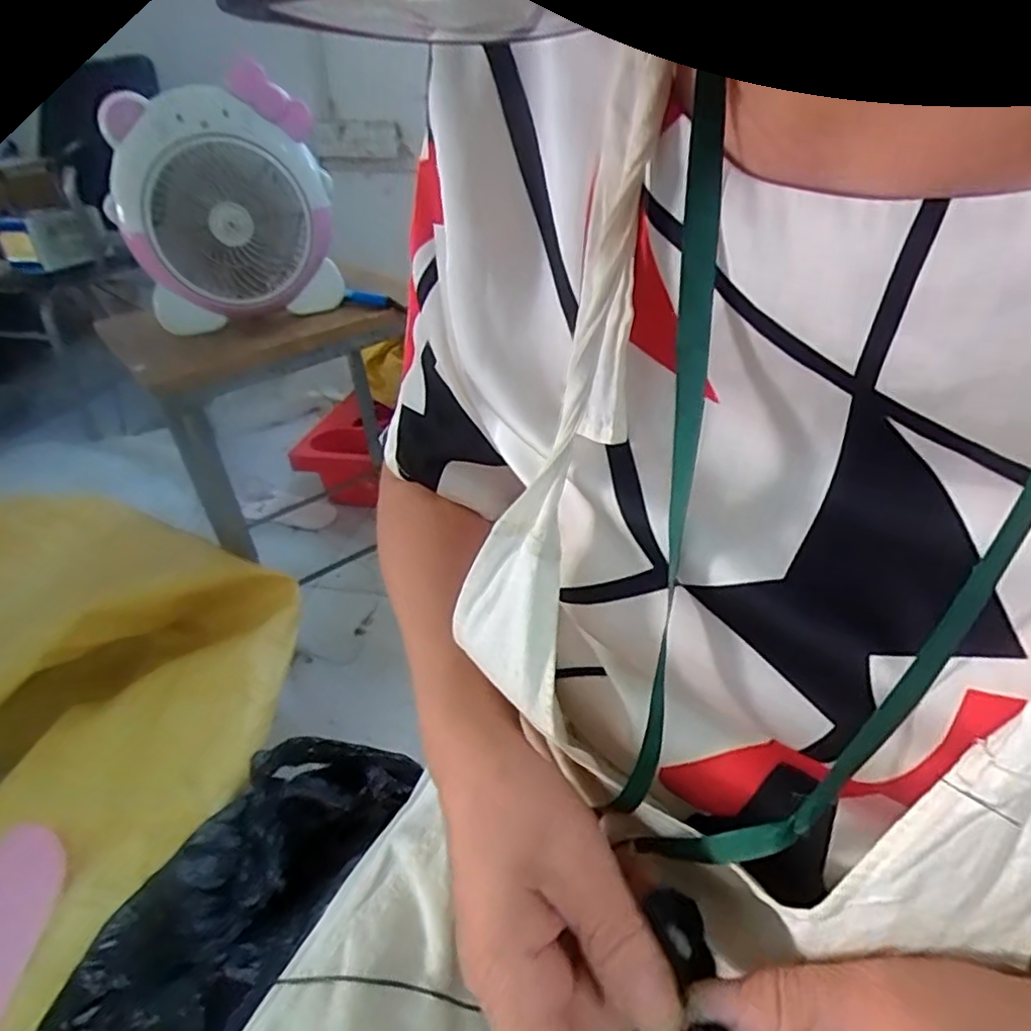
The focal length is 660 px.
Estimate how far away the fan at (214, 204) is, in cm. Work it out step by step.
Endpoints: (239, 60), (237, 318)
Real size ≈ 31.9 cm
Size in pixels = √((239 − 237)² + (318 − 60)²) = 258 px
Distance from the camera = focal length × real size / size in pixels = 660 × 31.9 / 258 = 81.6 cm
